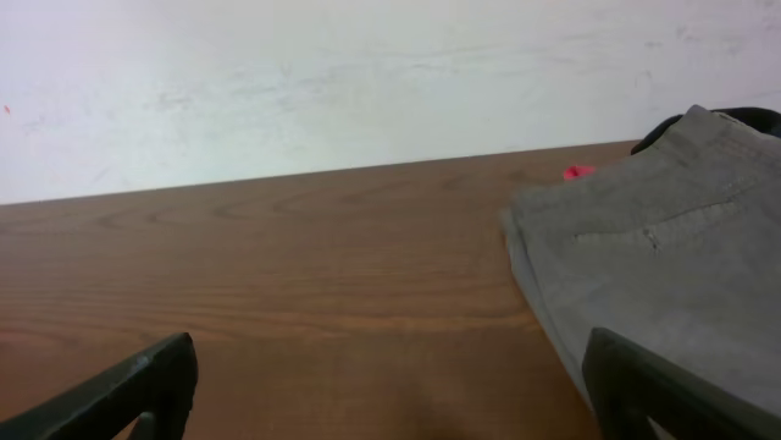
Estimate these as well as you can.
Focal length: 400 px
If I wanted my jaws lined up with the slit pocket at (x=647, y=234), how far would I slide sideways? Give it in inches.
Probably 8.9 in to the right.
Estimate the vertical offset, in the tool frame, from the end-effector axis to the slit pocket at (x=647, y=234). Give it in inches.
Move the gripper 3.3 in down.
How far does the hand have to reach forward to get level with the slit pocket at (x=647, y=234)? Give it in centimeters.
23.6 cm ahead.
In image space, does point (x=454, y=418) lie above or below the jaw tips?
Point (x=454, y=418) appears below the jaw tips in the photo.
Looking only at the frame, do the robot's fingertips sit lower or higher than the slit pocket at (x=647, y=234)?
The robot's fingertips are lower in the frame.
